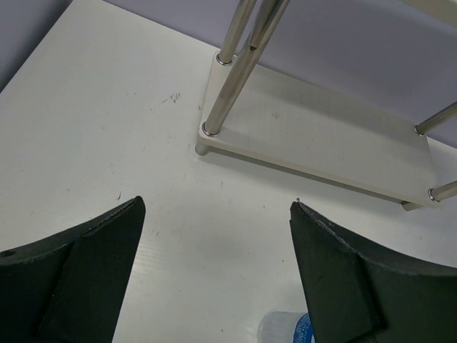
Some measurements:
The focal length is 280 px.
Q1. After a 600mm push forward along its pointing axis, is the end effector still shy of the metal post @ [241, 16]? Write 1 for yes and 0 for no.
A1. 0

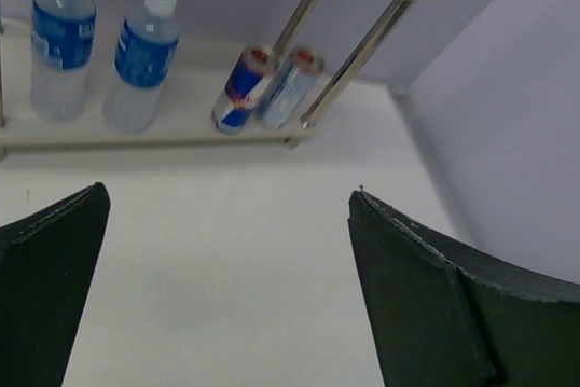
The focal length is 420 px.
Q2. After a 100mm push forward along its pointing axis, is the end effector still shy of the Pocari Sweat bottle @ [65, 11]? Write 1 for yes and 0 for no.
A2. 1

